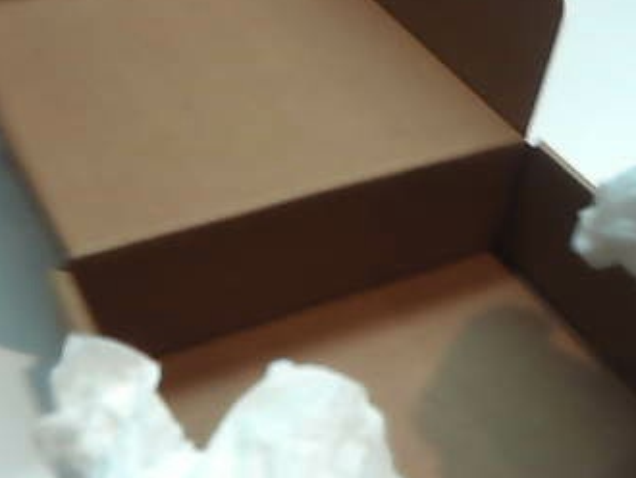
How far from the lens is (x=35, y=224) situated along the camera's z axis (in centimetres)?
39.2

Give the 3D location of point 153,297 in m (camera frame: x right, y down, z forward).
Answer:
(-0.061, 0.022, 0.321)

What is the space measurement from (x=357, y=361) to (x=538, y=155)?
115mm

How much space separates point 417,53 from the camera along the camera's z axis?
416 mm

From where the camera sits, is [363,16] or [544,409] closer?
[544,409]

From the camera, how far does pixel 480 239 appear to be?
39.6 centimetres

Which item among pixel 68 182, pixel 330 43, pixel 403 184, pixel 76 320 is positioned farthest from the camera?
pixel 330 43

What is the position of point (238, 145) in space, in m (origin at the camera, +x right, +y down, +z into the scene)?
(-0.032, -0.037, 0.352)

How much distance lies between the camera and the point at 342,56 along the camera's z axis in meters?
0.408

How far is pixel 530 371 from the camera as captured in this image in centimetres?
35.2

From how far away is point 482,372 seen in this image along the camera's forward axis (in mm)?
349

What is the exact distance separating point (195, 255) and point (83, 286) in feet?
0.136

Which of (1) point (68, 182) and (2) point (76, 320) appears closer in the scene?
(2) point (76, 320)

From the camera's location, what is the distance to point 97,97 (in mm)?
369

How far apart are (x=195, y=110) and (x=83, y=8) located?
0.320ft

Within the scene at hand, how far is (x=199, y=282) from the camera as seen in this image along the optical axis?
32.7 centimetres

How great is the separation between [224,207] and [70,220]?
0.055m

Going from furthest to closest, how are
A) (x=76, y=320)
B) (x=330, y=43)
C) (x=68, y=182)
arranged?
(x=330, y=43)
(x=68, y=182)
(x=76, y=320)

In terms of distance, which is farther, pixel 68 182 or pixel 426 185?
pixel 426 185

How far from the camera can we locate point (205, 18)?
0.424 meters

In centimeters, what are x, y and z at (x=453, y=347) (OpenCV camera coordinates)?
(5.6, 4.5, 35.7)

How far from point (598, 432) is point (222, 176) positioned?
0.174m

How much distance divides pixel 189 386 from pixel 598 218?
164mm
